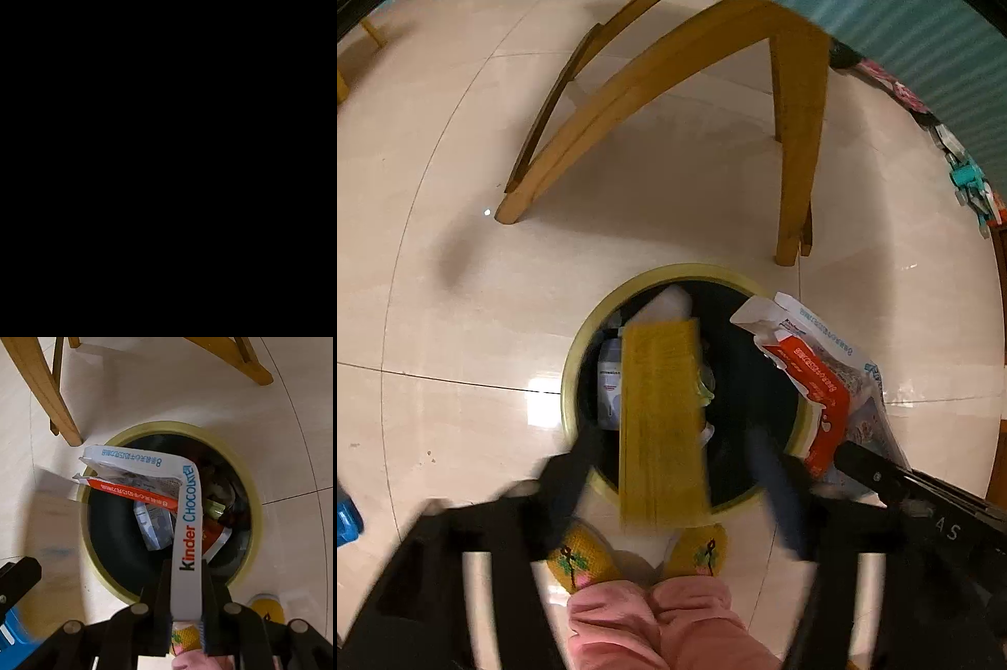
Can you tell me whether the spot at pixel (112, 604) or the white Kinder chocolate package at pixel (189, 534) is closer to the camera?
The white Kinder chocolate package at pixel (189, 534).

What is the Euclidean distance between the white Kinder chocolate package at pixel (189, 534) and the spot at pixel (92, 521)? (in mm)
233 millimeters.

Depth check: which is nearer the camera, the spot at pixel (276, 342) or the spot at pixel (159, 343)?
The spot at pixel (276, 342).

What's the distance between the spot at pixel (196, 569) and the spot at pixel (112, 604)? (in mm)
588 millimeters.

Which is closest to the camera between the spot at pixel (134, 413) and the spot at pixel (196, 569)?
The spot at pixel (196, 569).

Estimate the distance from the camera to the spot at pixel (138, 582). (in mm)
312 millimeters.

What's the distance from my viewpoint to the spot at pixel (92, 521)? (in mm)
303 millimeters.

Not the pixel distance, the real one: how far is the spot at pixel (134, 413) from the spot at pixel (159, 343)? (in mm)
223 millimeters.

